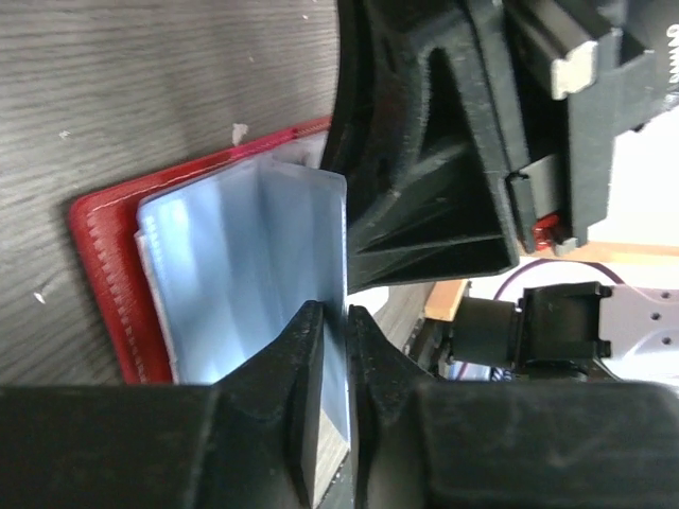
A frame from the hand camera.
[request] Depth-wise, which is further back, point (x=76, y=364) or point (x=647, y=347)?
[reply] point (x=647, y=347)
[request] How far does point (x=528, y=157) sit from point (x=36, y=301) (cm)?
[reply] 11.7cm
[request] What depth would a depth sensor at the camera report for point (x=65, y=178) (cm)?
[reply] 10.4cm
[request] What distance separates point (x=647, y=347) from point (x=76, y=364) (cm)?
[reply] 35.1cm
